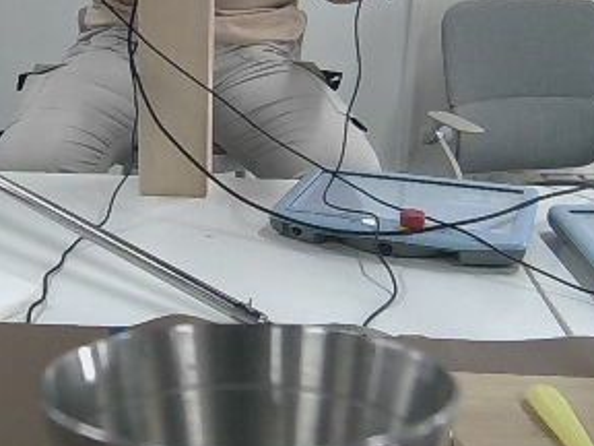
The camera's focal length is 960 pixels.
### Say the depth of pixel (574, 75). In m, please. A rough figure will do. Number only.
2.49

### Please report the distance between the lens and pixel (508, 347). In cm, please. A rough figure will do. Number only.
70

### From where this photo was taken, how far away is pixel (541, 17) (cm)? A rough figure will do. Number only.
243

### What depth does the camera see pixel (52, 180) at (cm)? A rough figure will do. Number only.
135

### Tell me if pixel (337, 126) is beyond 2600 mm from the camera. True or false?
False

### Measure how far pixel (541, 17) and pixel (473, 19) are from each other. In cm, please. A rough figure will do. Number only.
18

